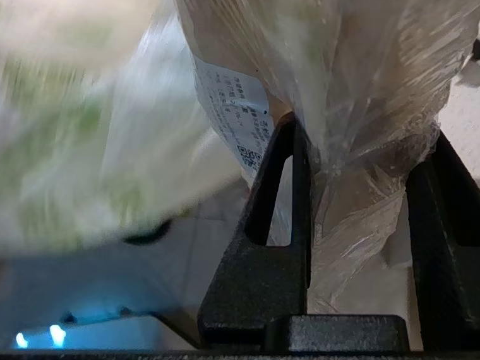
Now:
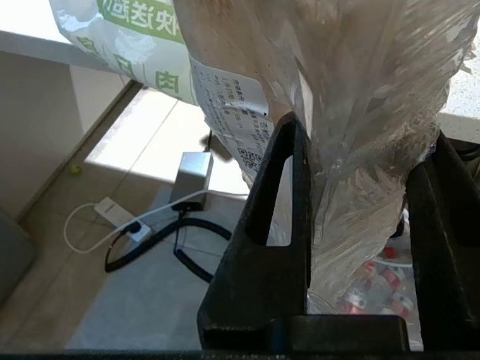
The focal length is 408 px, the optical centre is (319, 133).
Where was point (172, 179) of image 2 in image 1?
hidden
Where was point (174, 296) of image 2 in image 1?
[92, 263]
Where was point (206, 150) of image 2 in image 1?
hidden
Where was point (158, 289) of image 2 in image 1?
[71, 259]
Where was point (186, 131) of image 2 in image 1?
hidden
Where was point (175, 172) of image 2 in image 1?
hidden
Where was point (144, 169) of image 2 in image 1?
hidden
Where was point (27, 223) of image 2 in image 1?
out of view
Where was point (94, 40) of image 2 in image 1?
out of view
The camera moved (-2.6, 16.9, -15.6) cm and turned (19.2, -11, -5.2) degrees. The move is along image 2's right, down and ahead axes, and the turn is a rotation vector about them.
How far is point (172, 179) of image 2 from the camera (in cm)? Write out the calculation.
Same point in image 1: hidden, so can't triangulate
Depth ~ 134.4 cm
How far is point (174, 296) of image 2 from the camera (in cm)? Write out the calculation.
Same point in image 1: (92, 263)
Lens distortion: small
With the camera's turn undone = (92, 263) rotated by (-19.2, 11, 5.2) degrees = (140, 395)
Shift in y = 395 - 296 = 99 px
Pixels from centre = 395 - 133 = 262 px
Depth = (focal length * move down - pixels from centre * move ahead) / shift = (408 * 16.9 - 262 * (-15.6)) / 99 = (6895.2 - (-4087.2)) / 99 = 10982.4 / 99 = 110.9 cm
